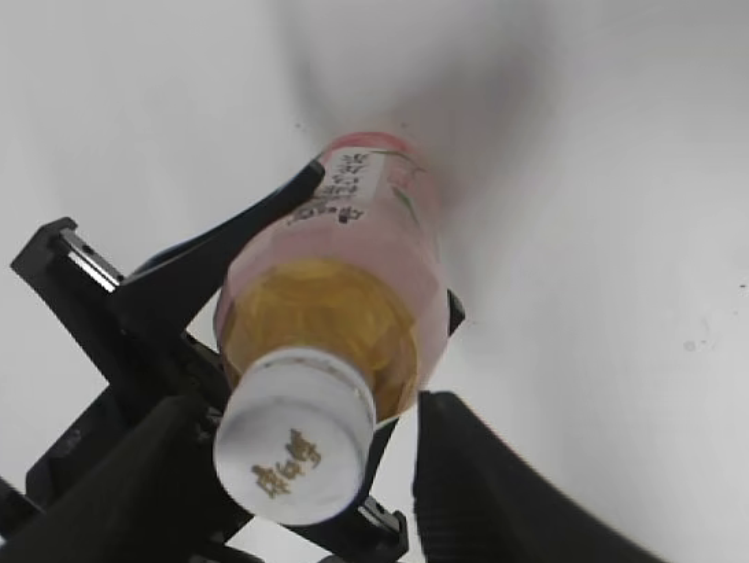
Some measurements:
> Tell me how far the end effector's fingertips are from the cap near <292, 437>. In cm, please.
Approximately 1.0cm
